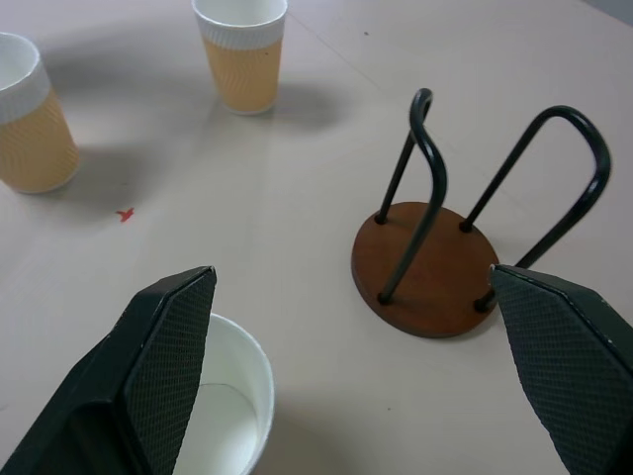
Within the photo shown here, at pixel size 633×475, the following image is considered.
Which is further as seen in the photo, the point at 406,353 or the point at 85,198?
the point at 85,198

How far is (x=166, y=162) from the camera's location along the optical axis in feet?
1.036

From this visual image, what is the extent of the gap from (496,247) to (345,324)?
0.442 ft

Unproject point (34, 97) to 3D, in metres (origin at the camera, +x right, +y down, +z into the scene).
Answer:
(-0.176, -0.090, 0.246)

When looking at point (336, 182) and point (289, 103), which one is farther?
point (289, 103)

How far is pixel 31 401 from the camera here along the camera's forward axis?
21.3cm

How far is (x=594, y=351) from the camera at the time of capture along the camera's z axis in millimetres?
65

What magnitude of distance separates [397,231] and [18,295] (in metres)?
0.256

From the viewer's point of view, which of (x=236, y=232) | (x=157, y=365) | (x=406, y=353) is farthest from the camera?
(x=236, y=232)

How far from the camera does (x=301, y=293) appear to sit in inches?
10.30

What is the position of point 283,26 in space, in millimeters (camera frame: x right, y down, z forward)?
(-21, -167, 305)

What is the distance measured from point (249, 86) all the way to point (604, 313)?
0.316 meters

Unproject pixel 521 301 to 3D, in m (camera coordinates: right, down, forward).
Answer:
(0.048, 0.014, 0.088)

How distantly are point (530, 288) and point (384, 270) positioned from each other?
18.5 cm

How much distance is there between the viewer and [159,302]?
2.88 inches

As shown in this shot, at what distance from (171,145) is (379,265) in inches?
7.82

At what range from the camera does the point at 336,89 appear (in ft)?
1.275

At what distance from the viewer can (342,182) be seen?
0.320 meters

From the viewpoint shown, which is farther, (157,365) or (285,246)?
(285,246)

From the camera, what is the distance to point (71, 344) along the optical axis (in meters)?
0.231

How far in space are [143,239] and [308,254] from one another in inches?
4.56

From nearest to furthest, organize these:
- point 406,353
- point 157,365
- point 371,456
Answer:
1. point 157,365
2. point 371,456
3. point 406,353

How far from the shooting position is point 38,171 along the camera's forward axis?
27.4cm
